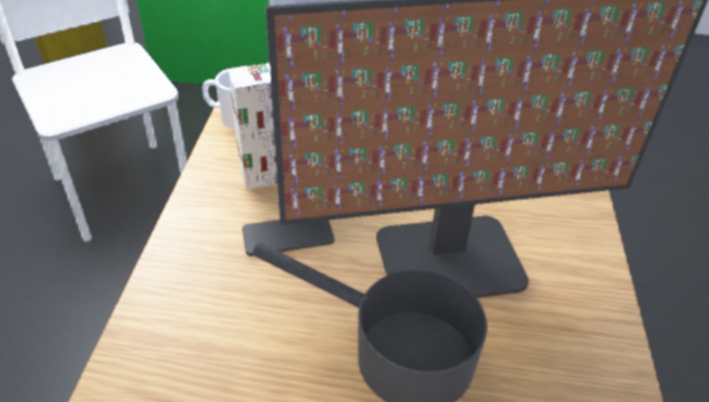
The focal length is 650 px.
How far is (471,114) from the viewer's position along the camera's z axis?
0.86 meters

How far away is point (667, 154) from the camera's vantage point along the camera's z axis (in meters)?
2.66

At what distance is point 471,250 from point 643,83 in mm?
361

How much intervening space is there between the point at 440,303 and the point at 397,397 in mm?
163

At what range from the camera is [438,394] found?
2.739 feet

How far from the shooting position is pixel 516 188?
3.193ft

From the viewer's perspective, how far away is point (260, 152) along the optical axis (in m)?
1.13

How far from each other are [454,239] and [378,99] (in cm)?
32.0

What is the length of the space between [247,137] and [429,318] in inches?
16.89

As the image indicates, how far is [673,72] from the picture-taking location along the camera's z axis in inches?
34.61

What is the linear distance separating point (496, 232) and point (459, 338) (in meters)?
0.23

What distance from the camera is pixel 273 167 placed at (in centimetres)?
116.2

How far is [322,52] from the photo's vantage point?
75.9cm

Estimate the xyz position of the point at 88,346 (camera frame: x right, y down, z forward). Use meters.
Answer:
(-0.785, 0.432, 1.889)

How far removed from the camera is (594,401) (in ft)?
2.90

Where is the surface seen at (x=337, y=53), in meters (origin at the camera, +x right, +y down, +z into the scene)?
(-0.020, -0.174, 0.764)

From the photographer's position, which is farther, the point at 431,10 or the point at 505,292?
the point at 505,292

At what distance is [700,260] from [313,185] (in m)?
1.82

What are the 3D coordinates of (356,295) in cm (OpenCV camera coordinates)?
(0.3, 12.8, 88.1)
